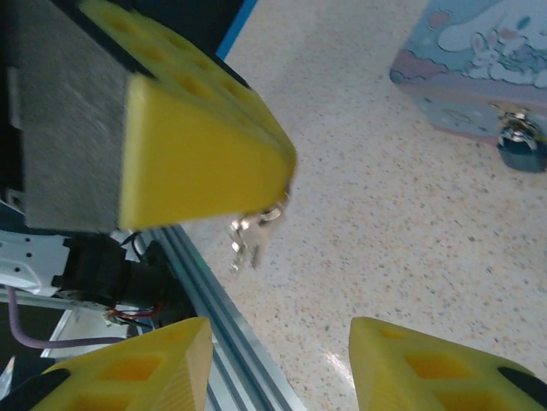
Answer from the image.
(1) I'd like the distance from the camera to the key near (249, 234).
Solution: About 9.1 centimeters.
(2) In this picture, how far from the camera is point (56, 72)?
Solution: About 6.8 centimeters.
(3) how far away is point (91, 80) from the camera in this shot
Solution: About 6.5 centimeters.
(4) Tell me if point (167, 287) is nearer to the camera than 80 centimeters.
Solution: Yes.
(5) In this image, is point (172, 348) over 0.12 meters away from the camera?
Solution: No.
